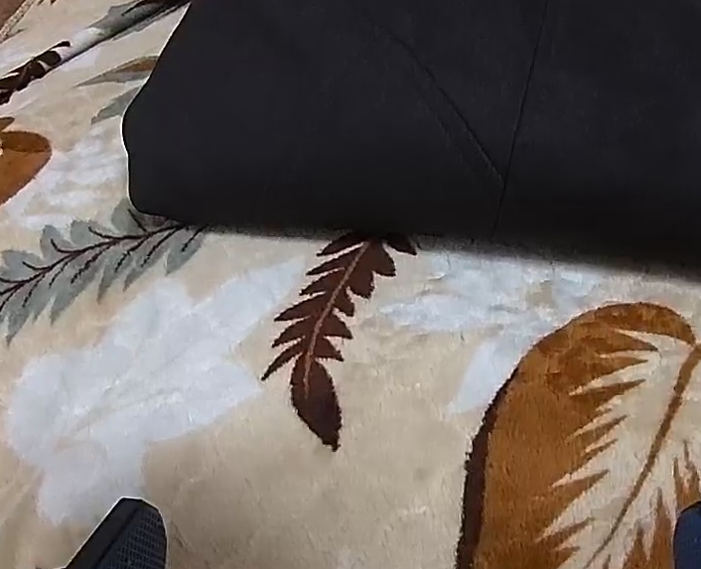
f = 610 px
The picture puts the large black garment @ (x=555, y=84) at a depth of 20 cm.
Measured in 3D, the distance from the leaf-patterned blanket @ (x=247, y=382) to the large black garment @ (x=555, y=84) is 15 cm.
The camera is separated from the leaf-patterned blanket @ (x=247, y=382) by 21 cm.
